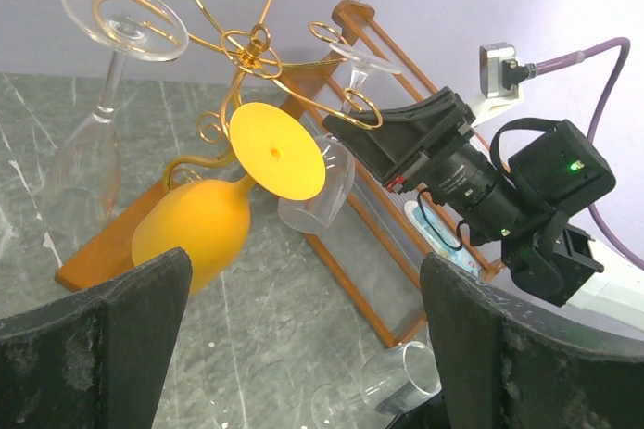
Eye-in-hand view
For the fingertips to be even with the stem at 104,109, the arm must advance 6 in.
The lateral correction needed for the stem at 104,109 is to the left.
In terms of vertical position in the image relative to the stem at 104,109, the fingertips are further down.
